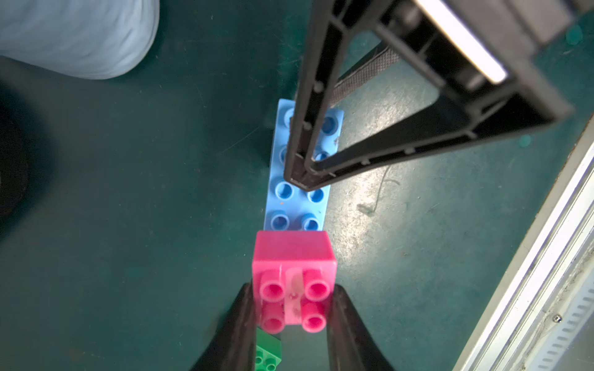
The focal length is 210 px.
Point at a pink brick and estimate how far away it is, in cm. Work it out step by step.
Location: (294, 264)
Edges: (252, 282), (334, 282)
Size in pixels = 334 - 252 = 82 px
Real size ≈ 3.1 cm
Depth = focal length × real size / size in pixels = 210 × 3.1 / 82 = 7.9 cm
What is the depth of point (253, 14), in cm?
14.8
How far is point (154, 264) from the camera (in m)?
0.188
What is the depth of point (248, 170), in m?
0.175
